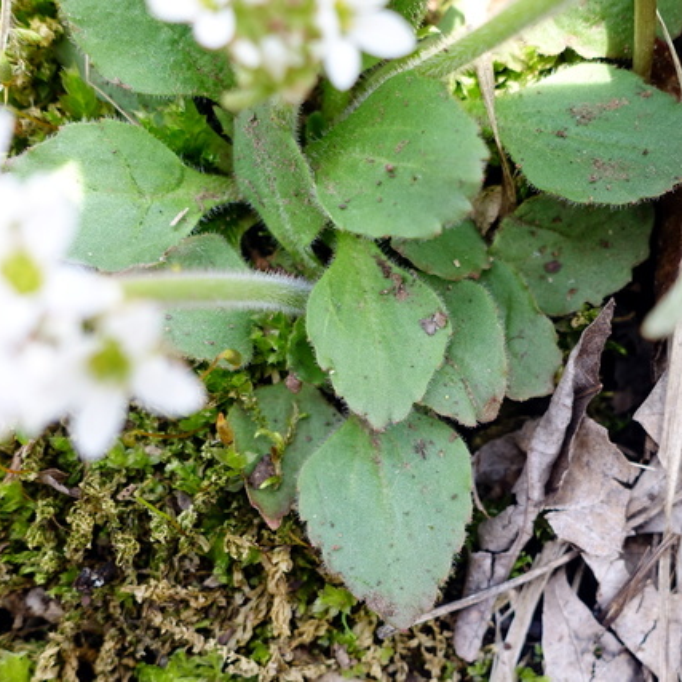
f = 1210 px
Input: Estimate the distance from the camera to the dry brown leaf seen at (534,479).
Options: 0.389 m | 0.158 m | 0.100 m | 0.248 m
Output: 0.158 m
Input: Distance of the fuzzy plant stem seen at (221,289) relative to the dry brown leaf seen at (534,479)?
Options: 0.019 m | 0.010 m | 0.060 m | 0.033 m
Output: 0.060 m
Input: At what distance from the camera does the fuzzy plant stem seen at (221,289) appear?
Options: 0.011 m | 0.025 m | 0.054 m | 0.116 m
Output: 0.116 m
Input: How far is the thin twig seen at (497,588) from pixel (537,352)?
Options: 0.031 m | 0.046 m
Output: 0.031 m
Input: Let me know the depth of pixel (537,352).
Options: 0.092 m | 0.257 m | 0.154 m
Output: 0.154 m
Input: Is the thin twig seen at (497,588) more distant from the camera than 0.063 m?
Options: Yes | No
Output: Yes
